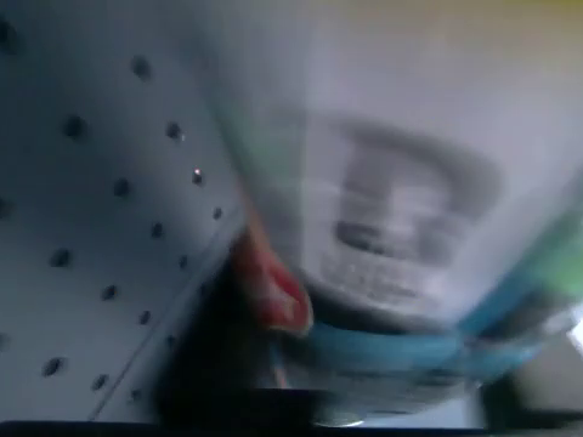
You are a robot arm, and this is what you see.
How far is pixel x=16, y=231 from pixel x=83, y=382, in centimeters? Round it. 6 centimeters.
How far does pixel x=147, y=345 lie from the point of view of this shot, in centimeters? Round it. 16 centimeters.
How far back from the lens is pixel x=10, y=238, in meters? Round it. 0.10 meters.
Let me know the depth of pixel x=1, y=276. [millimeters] 100 millimeters.
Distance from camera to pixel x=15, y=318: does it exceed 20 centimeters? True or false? False.
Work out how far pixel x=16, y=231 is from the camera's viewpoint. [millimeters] 100 millimeters.
